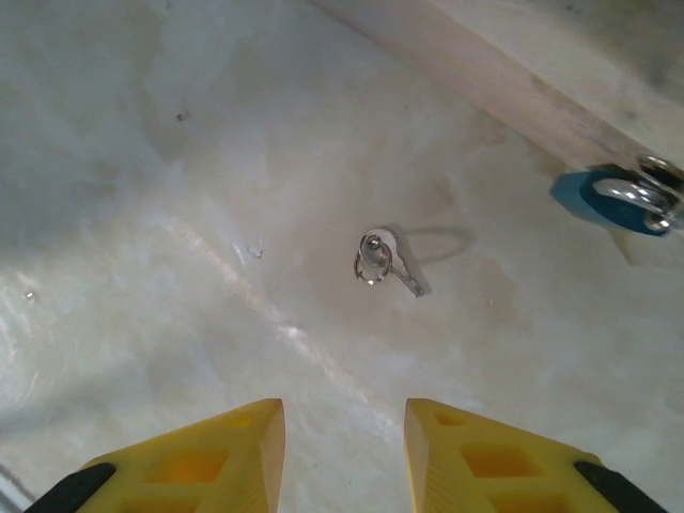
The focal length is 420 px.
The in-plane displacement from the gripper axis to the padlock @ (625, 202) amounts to 6.8 centimeters to the right and 4.1 centimeters up.
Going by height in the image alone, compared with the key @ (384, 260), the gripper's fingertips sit lower.
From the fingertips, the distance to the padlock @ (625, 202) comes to 8.4 centimeters.
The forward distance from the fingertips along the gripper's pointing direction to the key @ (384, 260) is 7.1 centimeters.
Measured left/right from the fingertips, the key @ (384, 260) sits 1.5 centimeters to the right.
